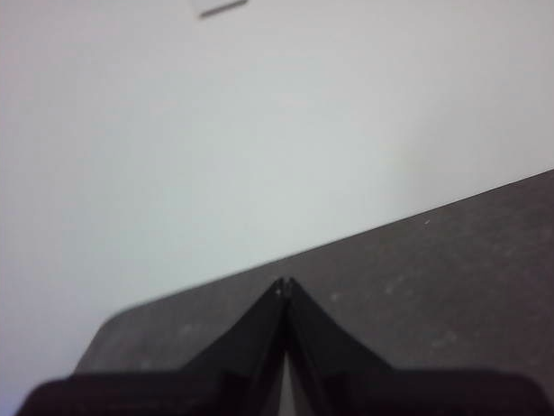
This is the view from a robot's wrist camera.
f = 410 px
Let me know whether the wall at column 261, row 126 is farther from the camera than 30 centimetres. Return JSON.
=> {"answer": true}
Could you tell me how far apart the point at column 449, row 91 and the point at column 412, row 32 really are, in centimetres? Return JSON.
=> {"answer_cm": 13.0}
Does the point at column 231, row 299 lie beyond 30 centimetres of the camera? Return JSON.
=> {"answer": true}
